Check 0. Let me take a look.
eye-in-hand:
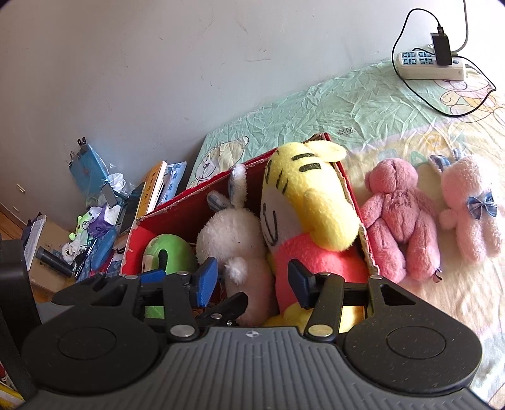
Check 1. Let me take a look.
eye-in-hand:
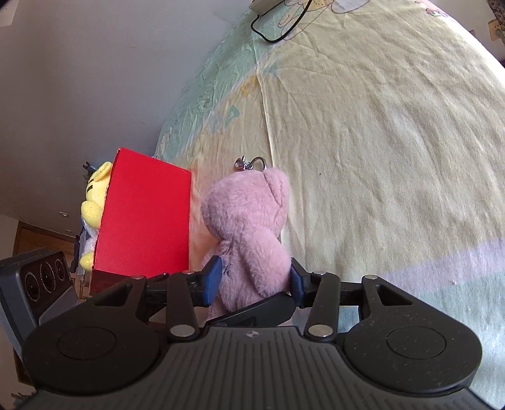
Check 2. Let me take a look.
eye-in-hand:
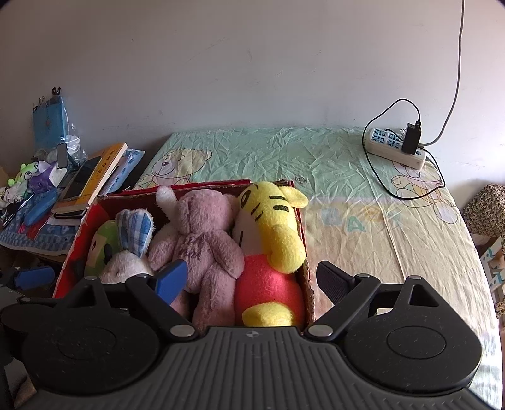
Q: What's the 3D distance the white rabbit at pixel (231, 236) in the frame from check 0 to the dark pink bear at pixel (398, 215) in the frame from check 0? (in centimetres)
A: About 17.2 centimeters
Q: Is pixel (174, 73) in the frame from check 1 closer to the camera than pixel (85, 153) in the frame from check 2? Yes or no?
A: Yes
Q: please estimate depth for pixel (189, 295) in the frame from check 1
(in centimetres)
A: About 7.6 centimeters
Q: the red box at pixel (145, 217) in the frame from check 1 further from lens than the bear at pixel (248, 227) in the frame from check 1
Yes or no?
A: Yes
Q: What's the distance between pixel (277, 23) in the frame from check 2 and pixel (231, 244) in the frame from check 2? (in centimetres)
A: About 52.6 centimeters
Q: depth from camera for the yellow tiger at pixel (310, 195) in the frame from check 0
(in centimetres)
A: About 14.4 centimeters
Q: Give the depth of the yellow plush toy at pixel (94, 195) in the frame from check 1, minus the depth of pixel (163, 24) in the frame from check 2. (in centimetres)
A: -18.3 centimeters
